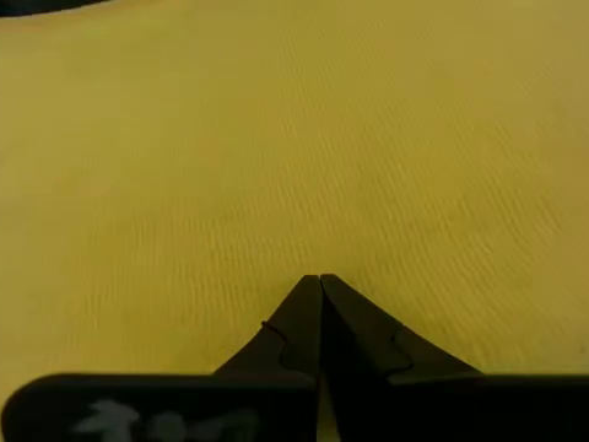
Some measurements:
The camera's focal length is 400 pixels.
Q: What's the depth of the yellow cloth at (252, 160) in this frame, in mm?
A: I'd estimate 141 mm.
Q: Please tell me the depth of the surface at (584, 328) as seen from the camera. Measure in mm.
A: It's about 107 mm away.
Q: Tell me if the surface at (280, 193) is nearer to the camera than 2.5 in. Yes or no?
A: no
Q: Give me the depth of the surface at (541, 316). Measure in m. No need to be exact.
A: Somewhere near 0.11 m.
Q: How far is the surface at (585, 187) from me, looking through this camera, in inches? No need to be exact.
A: Roughly 5 in.
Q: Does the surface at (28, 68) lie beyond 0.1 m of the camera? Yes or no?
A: yes
